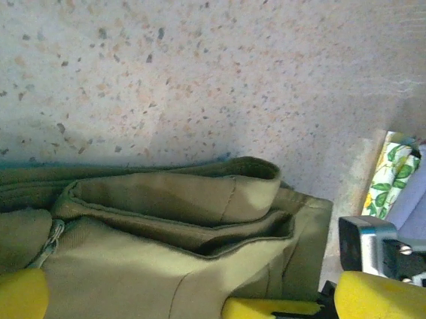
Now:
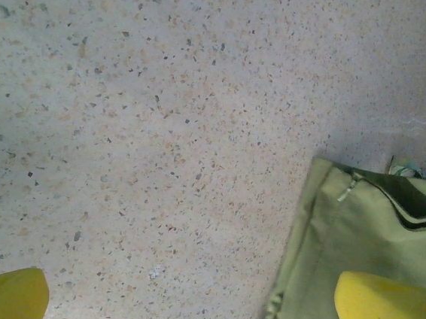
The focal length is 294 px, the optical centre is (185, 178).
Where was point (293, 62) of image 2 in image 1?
[269, 41]
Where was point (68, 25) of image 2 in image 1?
out of view
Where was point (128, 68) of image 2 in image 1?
out of view
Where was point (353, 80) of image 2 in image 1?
[344, 52]
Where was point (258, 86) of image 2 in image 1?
[221, 82]
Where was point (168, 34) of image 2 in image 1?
[62, 26]
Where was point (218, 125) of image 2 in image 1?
[168, 144]
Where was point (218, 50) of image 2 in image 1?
[154, 40]
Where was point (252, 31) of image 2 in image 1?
[205, 5]
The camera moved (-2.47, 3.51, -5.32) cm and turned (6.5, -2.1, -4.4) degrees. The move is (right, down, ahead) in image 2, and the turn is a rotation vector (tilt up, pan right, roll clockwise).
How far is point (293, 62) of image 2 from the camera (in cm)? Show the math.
Match in image 1: (269, 41)
Lens distortion: small
With the camera's turn undone = (269, 41) rotated by (-6.5, 2.1, 4.4) degrees = (286, 85)
Disparity in y = 85 − 62 = 23 px
Pixels from centre = 85 − 178 = -93 px
Depth = (focal length × move down − pixels from centre × move ahead) ÷ disparity = (294 × 3.51 − (-93) × (-5.32)) ÷ 23 = (1031.94 − 494.76) ÷ 23 = 537.18 ÷ 23 = 23.4 cm
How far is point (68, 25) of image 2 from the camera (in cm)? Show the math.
Match in image 1: out of view, so can't triangulate
Estimated depth ≈ 12.7 cm
